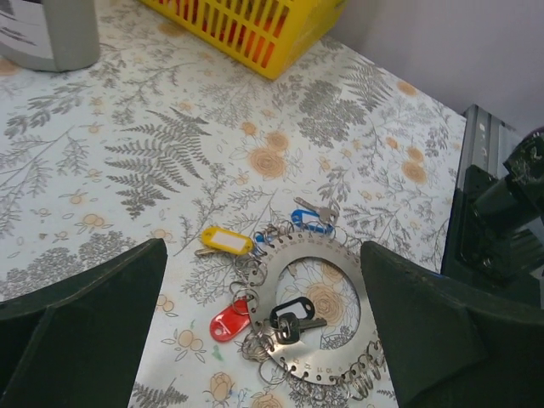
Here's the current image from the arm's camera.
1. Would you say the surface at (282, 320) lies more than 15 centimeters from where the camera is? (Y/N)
Y
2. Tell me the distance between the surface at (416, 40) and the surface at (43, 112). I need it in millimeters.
About 609 millimeters
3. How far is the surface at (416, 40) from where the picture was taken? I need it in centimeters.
About 60.5 centimeters
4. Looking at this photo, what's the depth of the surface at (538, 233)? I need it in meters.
About 0.476 meters
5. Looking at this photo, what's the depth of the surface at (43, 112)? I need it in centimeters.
About 33.6 centimeters
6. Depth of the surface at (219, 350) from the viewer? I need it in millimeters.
About 261 millimeters
